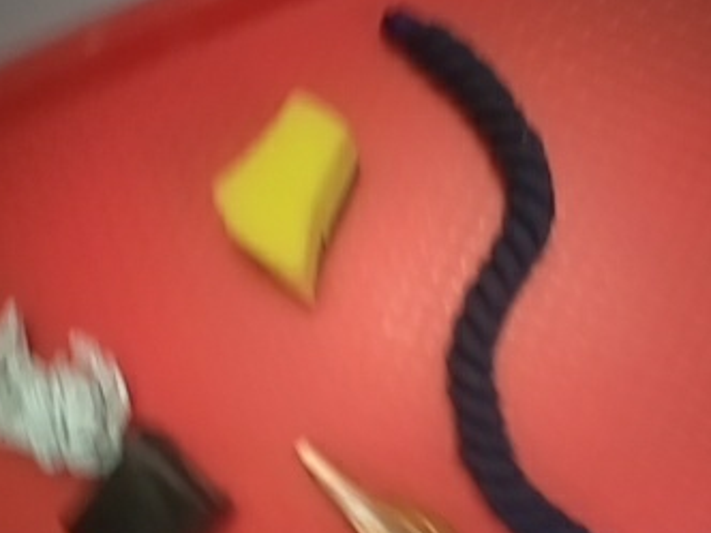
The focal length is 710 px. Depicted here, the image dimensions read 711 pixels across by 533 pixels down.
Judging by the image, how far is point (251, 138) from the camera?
282 mm

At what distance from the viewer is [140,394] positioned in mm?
263

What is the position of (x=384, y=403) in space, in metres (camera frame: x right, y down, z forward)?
(0.010, 0.049, 0.253)

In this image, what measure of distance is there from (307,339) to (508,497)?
0.302 feet

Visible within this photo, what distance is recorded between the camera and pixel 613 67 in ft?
0.894

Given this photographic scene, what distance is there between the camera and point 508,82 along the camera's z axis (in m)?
0.276

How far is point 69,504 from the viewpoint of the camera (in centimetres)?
25.7

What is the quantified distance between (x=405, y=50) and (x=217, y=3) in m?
0.076

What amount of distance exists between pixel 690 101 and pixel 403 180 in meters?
0.113

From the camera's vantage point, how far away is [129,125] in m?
0.289

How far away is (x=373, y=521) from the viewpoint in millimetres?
232

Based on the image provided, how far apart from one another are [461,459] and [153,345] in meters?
0.122

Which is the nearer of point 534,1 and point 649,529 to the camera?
point 649,529

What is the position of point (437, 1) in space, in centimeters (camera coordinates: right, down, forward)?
(3.2, -10.3, 28.6)

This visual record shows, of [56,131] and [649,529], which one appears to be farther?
[56,131]

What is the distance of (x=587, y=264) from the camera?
10.08 inches

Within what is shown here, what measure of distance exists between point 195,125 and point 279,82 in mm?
36

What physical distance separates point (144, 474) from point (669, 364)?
18.9 centimetres

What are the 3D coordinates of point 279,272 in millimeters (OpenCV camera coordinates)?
(-27, 2, 250)

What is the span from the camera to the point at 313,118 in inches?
9.91
